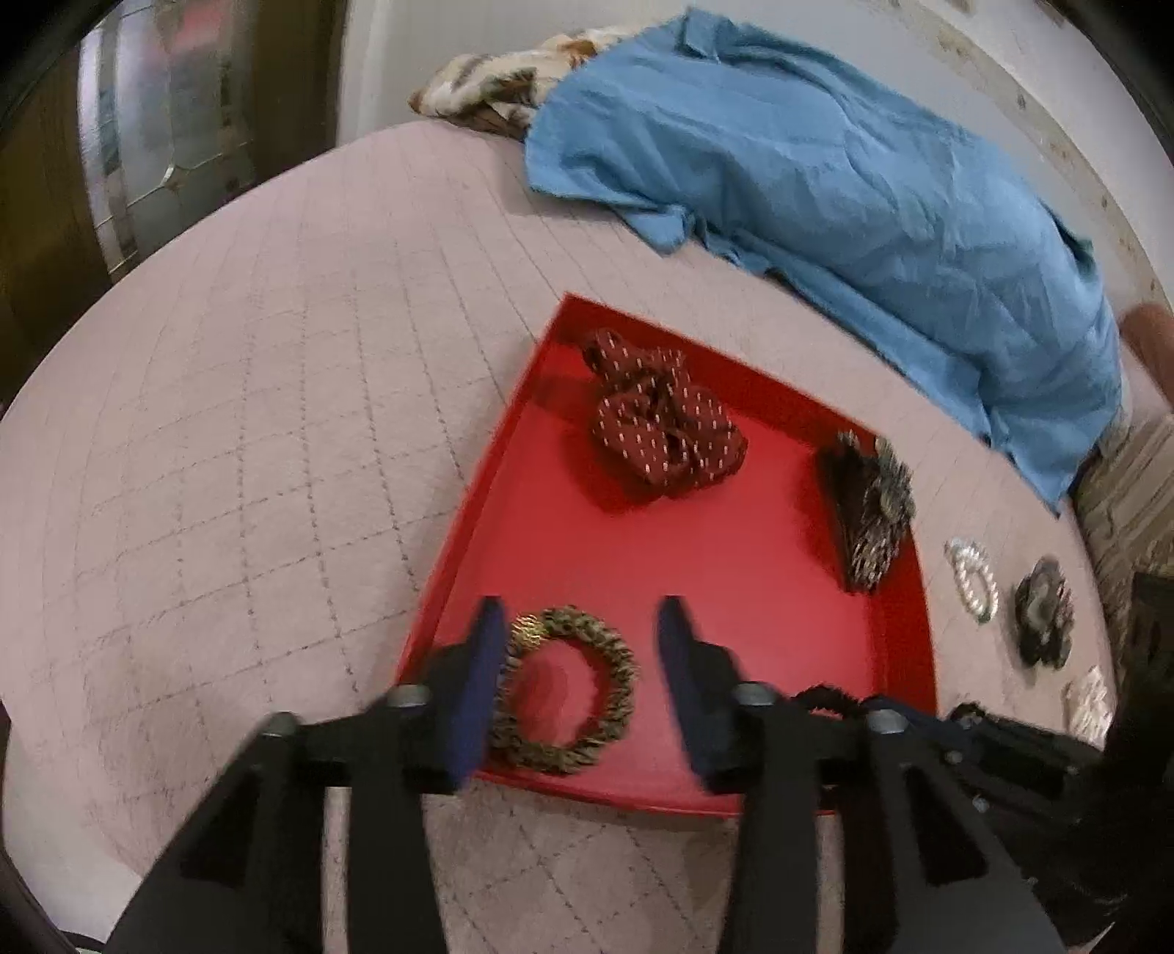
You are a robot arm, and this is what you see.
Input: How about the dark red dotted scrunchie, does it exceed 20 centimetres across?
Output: nope
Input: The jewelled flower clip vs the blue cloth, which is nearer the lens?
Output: jewelled flower clip
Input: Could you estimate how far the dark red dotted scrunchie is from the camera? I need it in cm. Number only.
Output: 21.3
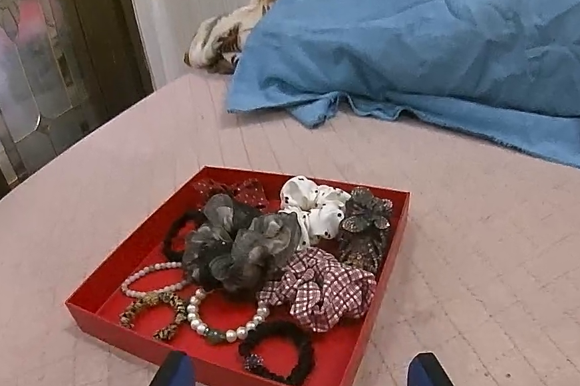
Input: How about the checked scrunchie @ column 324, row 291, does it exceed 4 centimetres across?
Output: yep
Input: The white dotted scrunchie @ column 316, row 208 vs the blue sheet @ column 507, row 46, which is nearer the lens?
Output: white dotted scrunchie
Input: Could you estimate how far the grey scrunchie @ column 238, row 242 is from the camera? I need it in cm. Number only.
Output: 29.8
